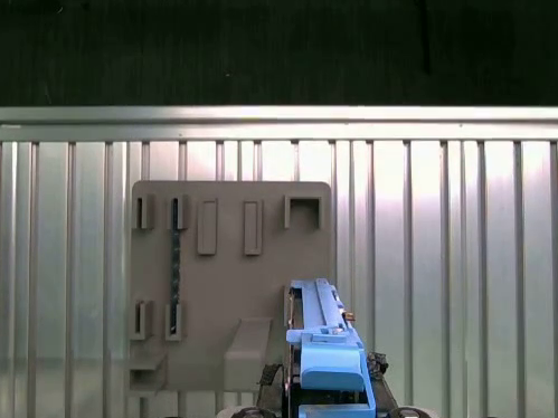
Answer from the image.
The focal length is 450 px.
the spot at pixel (191, 79) camera distance (inches) = 50.0
the spot at pixel (303, 193) camera distance (inches) = 17.9
the spot at pixel (372, 406) camera distance (inches) = 4.7
the spot at pixel (369, 129) camera distance (inches) = 18.3
the spot at pixel (60, 284) camera distance (inches) = 18.6
the spot at pixel (277, 392) camera distance (inches) = 5.1
depth to the spot at pixel (469, 399) (inches) = 18.2
the spot at pixel (303, 193) / the spot at pixel (469, 399) distance (inches) = 11.0
